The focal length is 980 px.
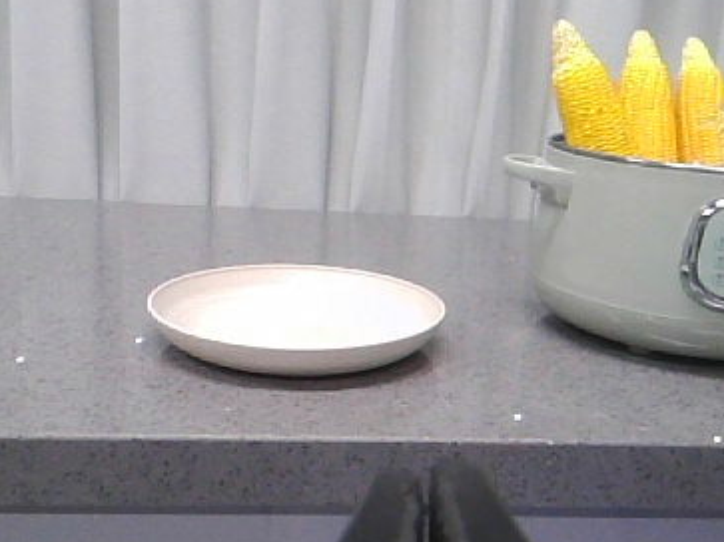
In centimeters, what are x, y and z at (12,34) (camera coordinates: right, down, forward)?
(-36.2, -24.6, 106.6)

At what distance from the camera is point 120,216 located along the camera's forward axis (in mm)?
1042

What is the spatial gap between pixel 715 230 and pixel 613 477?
17.6 cm

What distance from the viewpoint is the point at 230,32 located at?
109.3 cm

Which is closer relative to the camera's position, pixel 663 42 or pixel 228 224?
pixel 228 224

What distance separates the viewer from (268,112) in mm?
1099

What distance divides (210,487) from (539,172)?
0.310m

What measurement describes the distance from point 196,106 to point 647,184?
24.07 inches

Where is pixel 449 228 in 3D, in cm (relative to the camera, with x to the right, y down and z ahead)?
(9.6, -4.6, 107.4)

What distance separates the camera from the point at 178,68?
1.084m

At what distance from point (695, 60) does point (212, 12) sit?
535mm

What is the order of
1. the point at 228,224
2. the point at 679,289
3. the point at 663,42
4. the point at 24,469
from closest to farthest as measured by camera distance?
the point at 24,469, the point at 679,289, the point at 228,224, the point at 663,42

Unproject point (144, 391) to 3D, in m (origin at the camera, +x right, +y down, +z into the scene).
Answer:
(-0.122, 0.069, 0.568)

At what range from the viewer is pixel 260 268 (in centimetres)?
74.4

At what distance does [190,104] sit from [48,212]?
0.190m

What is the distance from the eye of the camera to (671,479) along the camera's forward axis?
53.0cm

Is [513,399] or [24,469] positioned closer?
[24,469]

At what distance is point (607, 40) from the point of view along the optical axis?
3.573 feet

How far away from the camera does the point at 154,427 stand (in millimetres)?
521

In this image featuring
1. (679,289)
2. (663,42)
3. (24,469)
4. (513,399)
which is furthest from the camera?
(663,42)

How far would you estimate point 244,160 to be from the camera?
1.127m

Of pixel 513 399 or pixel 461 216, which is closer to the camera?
pixel 513 399

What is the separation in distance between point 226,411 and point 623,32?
2.417ft
